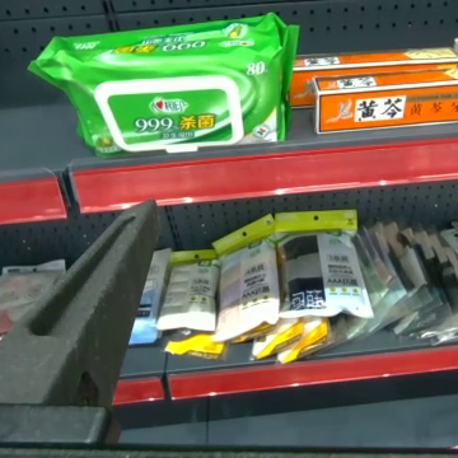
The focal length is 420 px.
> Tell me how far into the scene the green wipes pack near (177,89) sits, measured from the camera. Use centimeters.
33.9 cm
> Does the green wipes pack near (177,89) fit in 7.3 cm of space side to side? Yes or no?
no
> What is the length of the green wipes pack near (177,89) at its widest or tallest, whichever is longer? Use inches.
7.3 in
